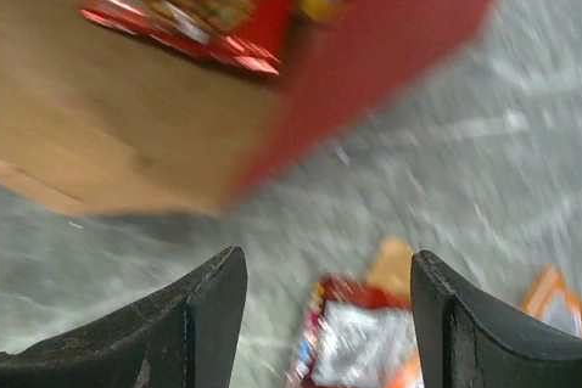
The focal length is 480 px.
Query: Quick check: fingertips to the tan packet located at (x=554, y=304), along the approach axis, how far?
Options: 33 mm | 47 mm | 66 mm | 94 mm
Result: 94 mm
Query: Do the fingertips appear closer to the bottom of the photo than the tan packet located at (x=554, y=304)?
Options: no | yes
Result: no
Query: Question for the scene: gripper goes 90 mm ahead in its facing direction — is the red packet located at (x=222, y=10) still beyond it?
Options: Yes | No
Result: Yes
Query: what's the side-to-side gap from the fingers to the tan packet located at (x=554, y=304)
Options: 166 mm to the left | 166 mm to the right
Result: 166 mm to the right
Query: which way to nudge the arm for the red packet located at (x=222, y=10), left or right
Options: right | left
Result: left
